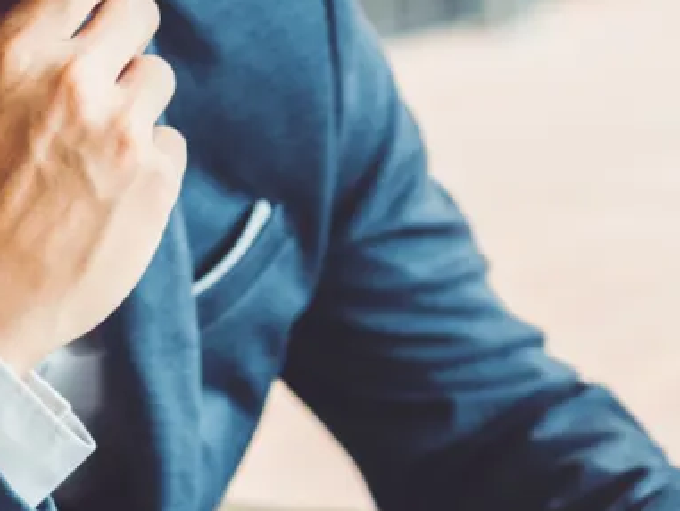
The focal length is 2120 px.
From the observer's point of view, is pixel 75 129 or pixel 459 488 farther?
pixel 459 488

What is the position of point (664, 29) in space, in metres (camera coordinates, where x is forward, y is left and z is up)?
(8.10, -1.24, 0.86)

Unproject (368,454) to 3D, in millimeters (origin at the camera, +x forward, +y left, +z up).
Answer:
(1539, -21, -145)

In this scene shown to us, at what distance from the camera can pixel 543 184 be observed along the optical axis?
5791 millimetres

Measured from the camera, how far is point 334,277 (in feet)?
4.89

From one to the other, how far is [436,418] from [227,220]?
215mm

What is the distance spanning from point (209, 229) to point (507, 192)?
434 centimetres

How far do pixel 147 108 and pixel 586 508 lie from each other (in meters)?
0.44

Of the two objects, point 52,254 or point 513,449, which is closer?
point 52,254

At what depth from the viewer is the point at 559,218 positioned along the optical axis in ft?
17.9

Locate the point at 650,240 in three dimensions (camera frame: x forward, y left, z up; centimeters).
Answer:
(526, -77, 4)

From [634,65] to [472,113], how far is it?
1027 mm

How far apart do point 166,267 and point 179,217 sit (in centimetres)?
5

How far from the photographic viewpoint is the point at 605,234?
209 inches

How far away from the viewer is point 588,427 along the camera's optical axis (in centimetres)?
145

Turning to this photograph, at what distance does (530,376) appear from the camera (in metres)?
1.50

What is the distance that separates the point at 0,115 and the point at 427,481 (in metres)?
0.51

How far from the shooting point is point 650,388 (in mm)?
4210

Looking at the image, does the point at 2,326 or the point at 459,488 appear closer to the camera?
the point at 2,326

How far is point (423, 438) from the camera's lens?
1.49 metres

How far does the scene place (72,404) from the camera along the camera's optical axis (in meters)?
1.33
